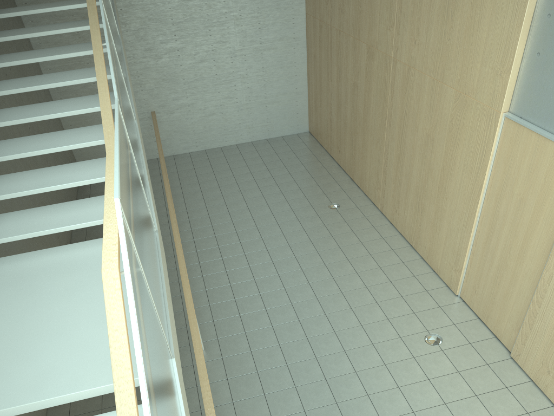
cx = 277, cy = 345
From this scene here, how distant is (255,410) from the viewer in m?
4.47

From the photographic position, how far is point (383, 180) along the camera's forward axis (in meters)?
6.66

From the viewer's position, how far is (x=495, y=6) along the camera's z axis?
3824 millimetres

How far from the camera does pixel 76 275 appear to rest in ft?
11.7

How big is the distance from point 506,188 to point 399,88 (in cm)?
229

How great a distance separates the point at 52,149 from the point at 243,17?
220 inches

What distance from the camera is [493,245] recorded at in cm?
462

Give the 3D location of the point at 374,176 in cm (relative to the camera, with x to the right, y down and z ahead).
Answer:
(147, -256, 695)

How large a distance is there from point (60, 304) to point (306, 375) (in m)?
2.43

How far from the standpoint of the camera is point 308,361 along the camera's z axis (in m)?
4.89

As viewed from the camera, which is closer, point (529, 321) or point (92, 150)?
point (529, 321)

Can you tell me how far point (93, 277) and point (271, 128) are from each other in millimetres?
7175

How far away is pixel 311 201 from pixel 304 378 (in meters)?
3.82

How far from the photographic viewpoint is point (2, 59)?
505cm

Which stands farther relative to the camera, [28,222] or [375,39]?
[375,39]

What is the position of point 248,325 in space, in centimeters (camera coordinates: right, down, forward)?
(-34, -23, 537)

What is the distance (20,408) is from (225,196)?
5.93 metres

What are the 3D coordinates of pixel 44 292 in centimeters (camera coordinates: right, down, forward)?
(-174, -40, 343)

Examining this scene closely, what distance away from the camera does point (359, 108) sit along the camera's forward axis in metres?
6.91

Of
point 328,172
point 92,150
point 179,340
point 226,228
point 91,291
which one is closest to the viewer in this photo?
point 91,291

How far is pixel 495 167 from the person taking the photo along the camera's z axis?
4322 millimetres

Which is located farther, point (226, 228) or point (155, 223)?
point (226, 228)

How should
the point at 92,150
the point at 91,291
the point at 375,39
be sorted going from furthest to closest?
the point at 92,150, the point at 375,39, the point at 91,291
